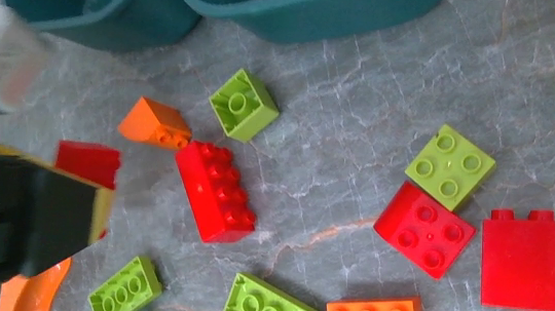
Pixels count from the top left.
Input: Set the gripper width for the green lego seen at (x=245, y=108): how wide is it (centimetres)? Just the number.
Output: 3.6
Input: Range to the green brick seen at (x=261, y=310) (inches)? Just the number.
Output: 9.8
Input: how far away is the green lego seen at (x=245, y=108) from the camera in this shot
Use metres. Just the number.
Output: 0.250
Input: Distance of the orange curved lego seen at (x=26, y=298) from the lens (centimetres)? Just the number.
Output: 33.0
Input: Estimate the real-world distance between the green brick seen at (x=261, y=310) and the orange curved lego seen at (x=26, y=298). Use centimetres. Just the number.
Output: 22.4
